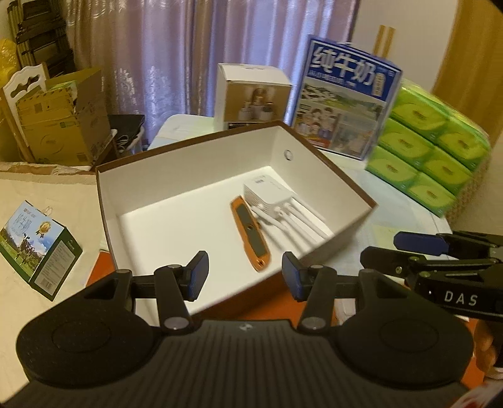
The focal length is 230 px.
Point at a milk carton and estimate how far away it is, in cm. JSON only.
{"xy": [345, 97], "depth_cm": 47.0}
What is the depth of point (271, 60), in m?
1.185
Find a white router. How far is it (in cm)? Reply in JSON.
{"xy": [270, 198], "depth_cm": 38.3}
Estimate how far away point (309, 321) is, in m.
0.060
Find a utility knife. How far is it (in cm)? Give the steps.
Position in the image: (250, 234)
Opposite edges: (241, 237), (259, 229)
Size in pixels = sqrt((259 - 241)^2 + (237 - 229)^2) = 20 px
Physical size ≈ 3.2 cm
Distance = focal length * physical size / size in pixels = 230 * 3.2 / 20 = 36.8 cm
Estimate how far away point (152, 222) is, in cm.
37.6
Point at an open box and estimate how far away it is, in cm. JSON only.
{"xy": [201, 163], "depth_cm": 40.1}
